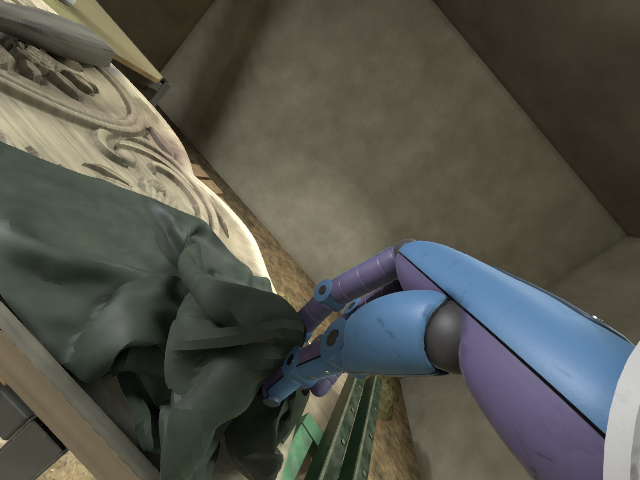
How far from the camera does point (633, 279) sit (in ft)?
6.876

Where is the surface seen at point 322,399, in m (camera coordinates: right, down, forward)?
(0.013, 0.832, 1.341)

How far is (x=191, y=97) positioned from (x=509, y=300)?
3575mm

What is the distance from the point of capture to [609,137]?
1912 mm

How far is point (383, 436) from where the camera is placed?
78.82 inches

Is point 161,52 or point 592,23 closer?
point 592,23

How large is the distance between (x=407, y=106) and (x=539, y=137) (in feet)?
4.158

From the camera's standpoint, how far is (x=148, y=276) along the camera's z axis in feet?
0.890

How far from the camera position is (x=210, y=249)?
0.435m

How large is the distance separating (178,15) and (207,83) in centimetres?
59.6

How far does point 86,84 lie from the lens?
486mm

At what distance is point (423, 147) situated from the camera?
260.8cm

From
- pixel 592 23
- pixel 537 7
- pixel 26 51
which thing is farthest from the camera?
pixel 537 7

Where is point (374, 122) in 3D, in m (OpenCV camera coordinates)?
(0.559, -1.206, 2.638)

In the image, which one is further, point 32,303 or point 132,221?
point 132,221

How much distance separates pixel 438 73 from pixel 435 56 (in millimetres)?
155

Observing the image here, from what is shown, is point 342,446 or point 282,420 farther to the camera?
point 342,446

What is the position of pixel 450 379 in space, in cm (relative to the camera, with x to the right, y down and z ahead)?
(130.6, 139.6, 257.2)

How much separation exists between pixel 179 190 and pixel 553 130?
3091 millimetres

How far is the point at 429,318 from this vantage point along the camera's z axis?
8.0cm

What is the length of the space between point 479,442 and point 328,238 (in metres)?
2.133

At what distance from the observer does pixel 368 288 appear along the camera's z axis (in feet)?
0.475

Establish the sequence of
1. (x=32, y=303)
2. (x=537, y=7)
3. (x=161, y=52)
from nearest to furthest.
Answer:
(x=32, y=303)
(x=537, y=7)
(x=161, y=52)
